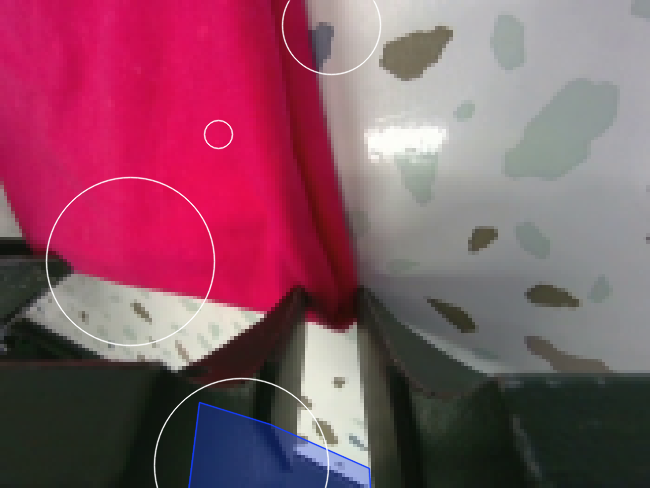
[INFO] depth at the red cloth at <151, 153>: 15 centimeters.
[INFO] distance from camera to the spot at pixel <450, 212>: 12 centimeters.
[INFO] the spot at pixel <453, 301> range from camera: 13 centimeters.
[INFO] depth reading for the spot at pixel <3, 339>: 45 centimeters.
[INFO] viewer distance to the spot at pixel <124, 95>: 14 centimeters.
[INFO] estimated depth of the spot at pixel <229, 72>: 12 centimeters.
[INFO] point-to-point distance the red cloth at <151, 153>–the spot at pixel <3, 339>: 45 centimeters.
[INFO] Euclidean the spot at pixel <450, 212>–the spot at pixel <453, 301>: 3 centimeters.
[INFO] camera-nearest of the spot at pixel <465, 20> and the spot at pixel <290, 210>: The spot at pixel <465, 20>.
